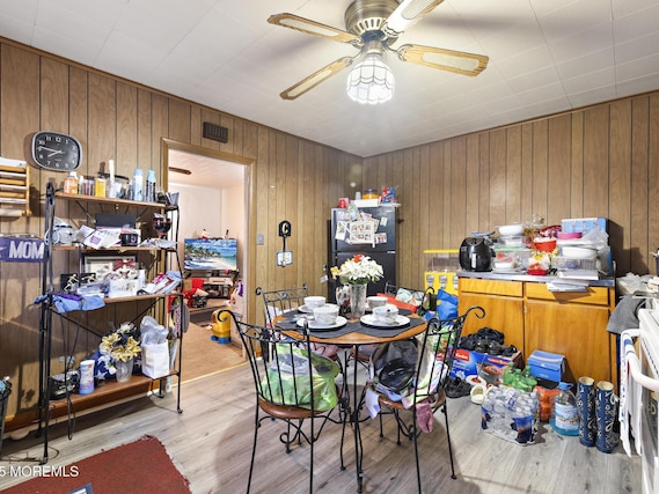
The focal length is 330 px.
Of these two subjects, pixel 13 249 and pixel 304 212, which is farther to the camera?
pixel 304 212

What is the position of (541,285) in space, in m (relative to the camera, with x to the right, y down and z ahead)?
(1.80, 0.32, 2.76)

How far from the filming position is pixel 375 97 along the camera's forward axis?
6.37 ft

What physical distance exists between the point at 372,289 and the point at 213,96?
100 inches

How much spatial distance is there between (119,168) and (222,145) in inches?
37.7

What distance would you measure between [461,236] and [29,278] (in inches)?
154

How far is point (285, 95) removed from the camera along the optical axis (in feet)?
6.85

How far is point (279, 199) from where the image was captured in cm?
379

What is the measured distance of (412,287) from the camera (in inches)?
168

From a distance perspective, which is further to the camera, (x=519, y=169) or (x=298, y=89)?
(x=519, y=169)

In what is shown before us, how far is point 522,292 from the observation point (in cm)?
287

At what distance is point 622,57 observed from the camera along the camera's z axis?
223 cm

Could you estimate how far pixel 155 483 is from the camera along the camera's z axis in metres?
1.72

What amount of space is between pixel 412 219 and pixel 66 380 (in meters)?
3.69

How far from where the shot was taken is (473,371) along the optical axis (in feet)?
9.32

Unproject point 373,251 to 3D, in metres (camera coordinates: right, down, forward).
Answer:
(0.53, 0.06, 3.89)

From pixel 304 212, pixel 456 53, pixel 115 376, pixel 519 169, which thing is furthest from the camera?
pixel 304 212

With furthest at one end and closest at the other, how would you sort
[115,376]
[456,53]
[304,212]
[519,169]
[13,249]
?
[304,212]
[519,169]
[115,376]
[13,249]
[456,53]

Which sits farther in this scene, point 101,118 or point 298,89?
point 101,118

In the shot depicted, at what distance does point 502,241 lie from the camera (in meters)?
3.24

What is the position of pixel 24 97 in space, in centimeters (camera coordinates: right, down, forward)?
(-203, -100, 222)

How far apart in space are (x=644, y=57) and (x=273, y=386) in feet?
10.5

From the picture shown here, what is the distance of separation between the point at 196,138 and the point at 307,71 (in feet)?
4.12
